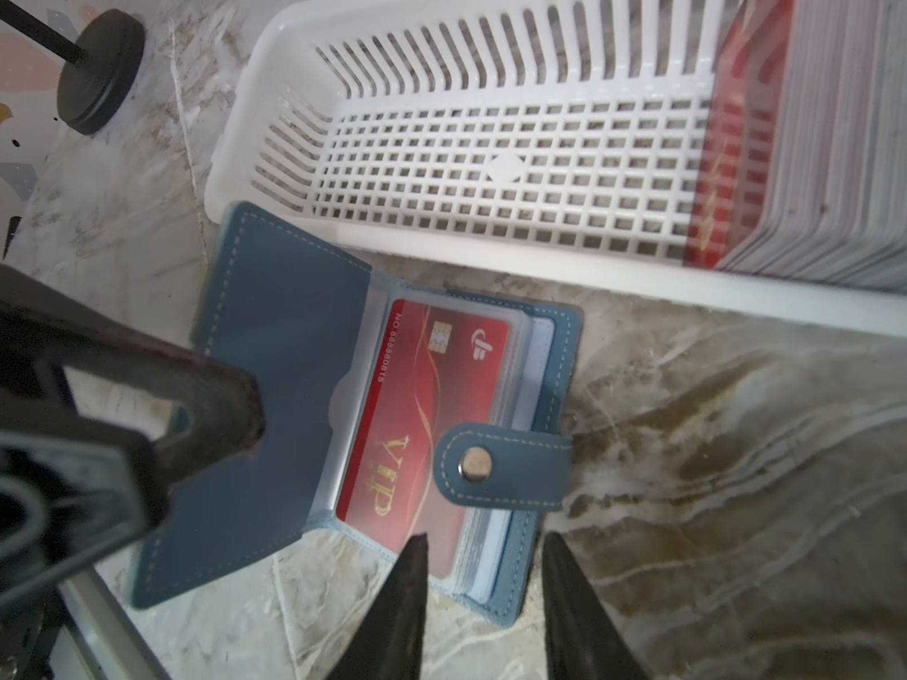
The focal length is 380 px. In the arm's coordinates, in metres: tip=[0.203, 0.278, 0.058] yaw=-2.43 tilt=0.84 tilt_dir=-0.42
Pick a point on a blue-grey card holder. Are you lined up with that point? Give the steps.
Blue-grey card holder: pixel (278, 329)
Where the gripper would land, going straight down: (527, 528)
Gap right in the image ≈ -0.065 m
Gap up in the image ≈ 0.060 m
Image right, in the arm's axes = (cos(yaw), sin(yaw)) = (cos(-2.43), sin(-2.43)) = (-0.757, -0.653)
Image up, in the arm's axes = (-sin(yaw), cos(yaw)) = (0.653, -0.757)
Move = gap right · image right + gap up · image up = -0.065 · (-0.757, -0.653) + 0.060 · (0.653, -0.757) = (0.088, -0.003) m
Target = tip + move = (0.203, 0.278) + (0.088, -0.003) = (0.291, 0.275) m
Distance to move = √(0.088² + (-0.003)²) = 0.088 m
Lined up (within 0.02 m)? 0.088 ≥ 0.02, so no
